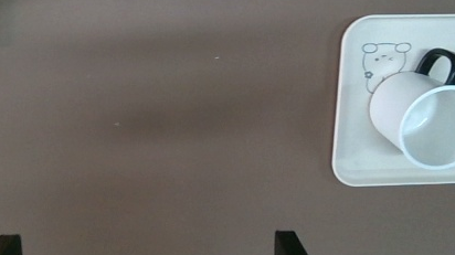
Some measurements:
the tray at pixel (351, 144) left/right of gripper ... right
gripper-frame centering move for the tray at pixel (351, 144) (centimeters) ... right: 23.0, down: 5.1
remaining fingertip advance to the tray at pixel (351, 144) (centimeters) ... 37.5
